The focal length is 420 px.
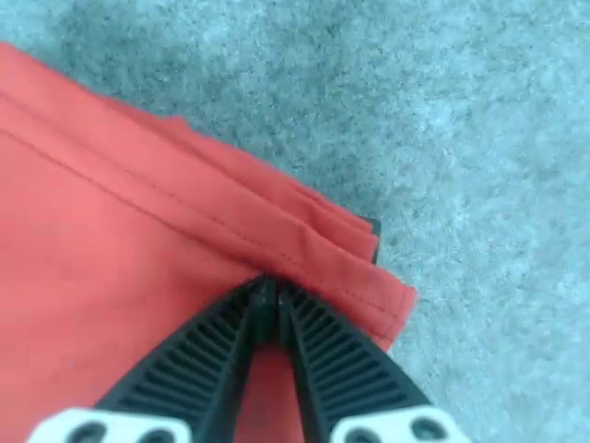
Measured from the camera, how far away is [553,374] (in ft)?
0.616

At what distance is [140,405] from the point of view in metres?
0.080

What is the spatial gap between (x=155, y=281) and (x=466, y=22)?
16.8 centimetres

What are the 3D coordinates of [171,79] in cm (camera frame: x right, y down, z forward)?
(-4.7, -5.4, 16.4)

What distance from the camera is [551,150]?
0.622 ft

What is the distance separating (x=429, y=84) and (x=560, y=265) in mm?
101

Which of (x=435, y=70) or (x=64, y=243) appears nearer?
(x=64, y=243)

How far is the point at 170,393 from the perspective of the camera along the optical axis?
0.274 feet

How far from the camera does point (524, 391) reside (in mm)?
185

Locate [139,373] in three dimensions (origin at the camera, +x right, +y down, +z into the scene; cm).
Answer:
(-3.2, 3.2, 8.8)

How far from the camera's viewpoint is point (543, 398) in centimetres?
18.7

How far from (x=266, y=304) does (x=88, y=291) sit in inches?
2.32

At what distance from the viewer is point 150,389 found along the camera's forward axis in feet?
0.276

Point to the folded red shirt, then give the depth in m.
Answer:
[112,240], 0.131 m

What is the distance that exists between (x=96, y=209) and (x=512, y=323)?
0.174 metres

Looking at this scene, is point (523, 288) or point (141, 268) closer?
point (141, 268)

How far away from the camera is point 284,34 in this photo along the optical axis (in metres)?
0.171

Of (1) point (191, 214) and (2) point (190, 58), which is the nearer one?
(1) point (191, 214)
